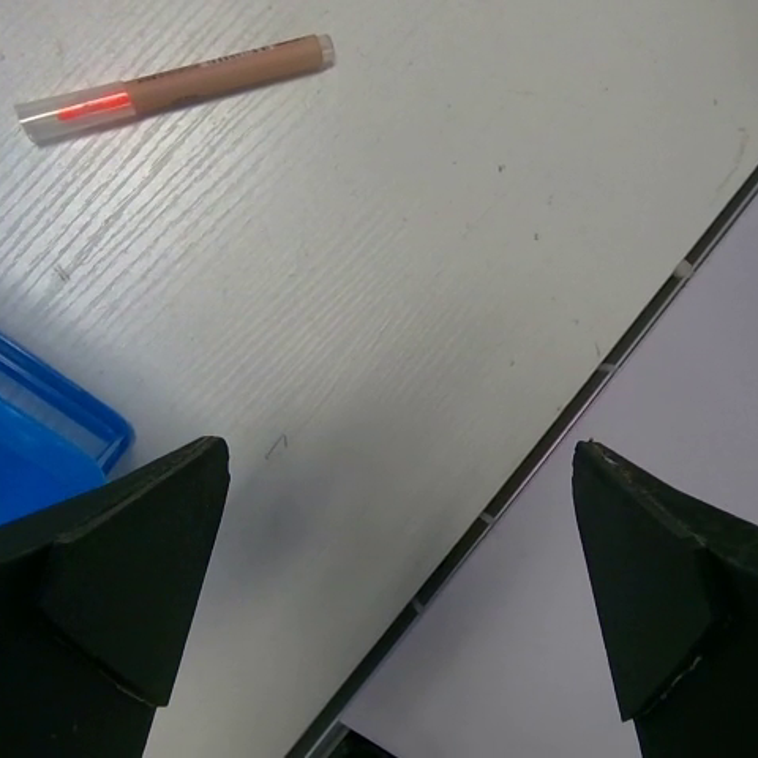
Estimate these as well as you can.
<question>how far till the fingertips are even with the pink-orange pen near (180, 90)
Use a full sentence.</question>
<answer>For the fingertips to be even with the pink-orange pen near (180, 90), the arm must advance 0.154 m.</answer>
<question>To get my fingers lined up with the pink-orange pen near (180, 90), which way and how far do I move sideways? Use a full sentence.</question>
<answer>With respect to the gripper tips, the lateral displacement of the pink-orange pen near (180, 90) is 0.087 m to the left.</answer>
